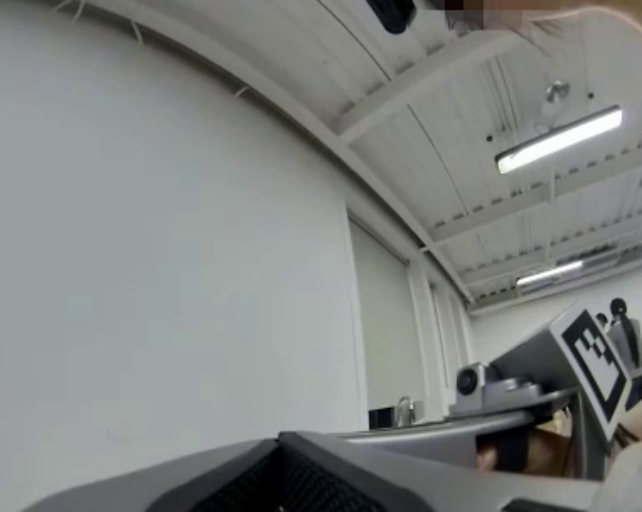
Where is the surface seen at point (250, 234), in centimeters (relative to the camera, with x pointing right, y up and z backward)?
(-28.7, 9.4, -103.9)

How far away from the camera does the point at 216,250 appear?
871 millimetres

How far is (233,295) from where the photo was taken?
0.845m

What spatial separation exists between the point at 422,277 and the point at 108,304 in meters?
3.035

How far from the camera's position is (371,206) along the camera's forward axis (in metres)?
2.358

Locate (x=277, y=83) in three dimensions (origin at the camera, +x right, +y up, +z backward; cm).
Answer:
(-23.3, 114.9, -158.4)

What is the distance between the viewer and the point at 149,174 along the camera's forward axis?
778mm

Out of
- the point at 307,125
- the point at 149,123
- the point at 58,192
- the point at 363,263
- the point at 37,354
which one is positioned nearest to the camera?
the point at 37,354

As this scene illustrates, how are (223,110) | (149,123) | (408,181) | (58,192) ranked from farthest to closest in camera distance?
(408,181) → (223,110) → (149,123) → (58,192)

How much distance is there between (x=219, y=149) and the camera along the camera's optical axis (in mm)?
1123

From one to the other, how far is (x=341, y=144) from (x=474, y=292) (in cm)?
429.4

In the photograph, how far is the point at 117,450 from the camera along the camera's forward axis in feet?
1.163

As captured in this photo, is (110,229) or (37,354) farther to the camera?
(110,229)

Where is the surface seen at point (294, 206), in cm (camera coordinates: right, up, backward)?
(-13.9, 26.8, -138.8)

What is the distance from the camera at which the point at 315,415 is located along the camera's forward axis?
0.904 metres

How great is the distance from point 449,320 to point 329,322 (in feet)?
9.340

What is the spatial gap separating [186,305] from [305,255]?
27.53 inches

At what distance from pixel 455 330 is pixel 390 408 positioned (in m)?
2.391

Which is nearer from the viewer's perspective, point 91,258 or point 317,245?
point 91,258

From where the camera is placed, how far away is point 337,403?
1.034 meters

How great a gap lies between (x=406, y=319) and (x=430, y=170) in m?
1.413

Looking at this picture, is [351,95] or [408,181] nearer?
[351,95]

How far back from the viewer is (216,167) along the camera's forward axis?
105.3cm
